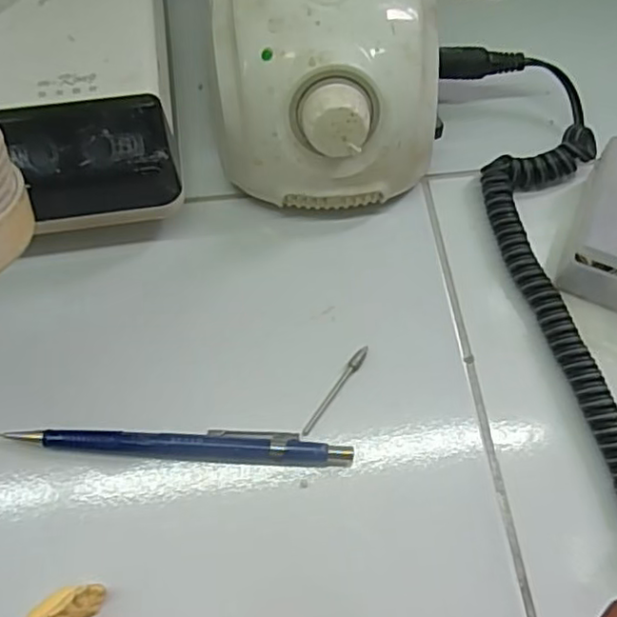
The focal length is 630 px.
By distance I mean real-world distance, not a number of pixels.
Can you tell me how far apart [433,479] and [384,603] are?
0.161 feet

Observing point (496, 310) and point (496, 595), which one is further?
point (496, 310)

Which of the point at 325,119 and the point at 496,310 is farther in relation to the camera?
the point at 496,310

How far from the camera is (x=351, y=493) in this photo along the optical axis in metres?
0.253

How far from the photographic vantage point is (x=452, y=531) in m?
0.247

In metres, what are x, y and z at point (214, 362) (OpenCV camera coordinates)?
(-0.045, 0.026, 0.310)

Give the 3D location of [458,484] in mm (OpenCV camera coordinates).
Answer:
(60, 70, 254)

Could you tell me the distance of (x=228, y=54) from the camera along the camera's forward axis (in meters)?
0.267

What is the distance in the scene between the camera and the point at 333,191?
0.284 metres

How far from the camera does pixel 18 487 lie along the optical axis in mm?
253

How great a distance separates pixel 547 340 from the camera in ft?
0.897

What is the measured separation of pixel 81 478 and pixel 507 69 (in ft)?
0.894

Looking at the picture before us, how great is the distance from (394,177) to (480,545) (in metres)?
0.158

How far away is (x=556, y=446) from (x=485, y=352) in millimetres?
47

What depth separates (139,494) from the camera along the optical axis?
0.252 meters

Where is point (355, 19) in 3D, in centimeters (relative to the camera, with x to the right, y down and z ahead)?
(2.0, -11.9, 25.4)

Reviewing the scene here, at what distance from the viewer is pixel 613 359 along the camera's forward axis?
0.272m

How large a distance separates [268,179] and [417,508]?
152 millimetres

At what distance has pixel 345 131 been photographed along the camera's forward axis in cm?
25.1

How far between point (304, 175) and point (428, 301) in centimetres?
8.0

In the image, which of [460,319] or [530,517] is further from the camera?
[460,319]
